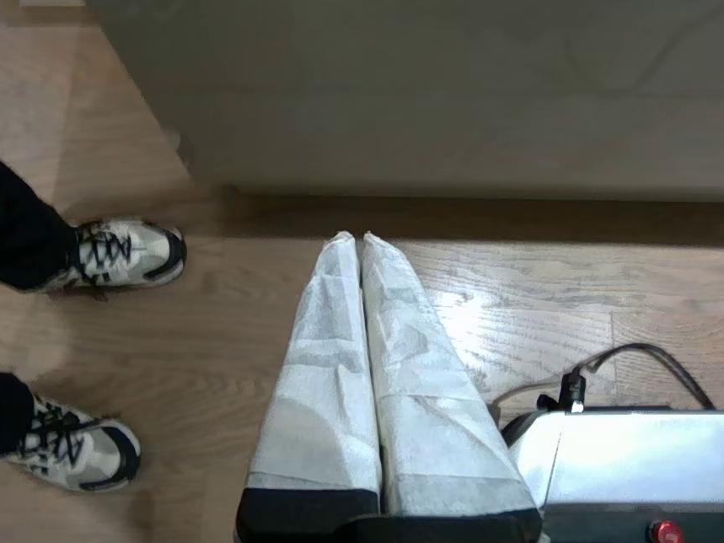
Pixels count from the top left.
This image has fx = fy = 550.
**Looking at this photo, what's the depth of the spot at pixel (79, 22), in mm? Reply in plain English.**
The spot at pixel (79, 22) sits 1000 mm from the camera.

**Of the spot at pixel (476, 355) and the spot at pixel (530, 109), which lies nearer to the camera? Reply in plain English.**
Between the spot at pixel (476, 355) and the spot at pixel (530, 109), the one closer to the camera is the spot at pixel (530, 109).

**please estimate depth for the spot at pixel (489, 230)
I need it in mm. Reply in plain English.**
The spot at pixel (489, 230) has a depth from the camera of 927 mm.

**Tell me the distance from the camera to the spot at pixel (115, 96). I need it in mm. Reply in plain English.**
The depth of the spot at pixel (115, 96) is 963 mm.

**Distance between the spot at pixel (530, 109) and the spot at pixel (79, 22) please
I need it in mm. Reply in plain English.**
The distance of the spot at pixel (530, 109) from the spot at pixel (79, 22) is about 857 mm.

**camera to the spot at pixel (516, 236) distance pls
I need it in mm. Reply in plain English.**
From the viewpoint of this photo, the spot at pixel (516, 236) is 925 mm away.

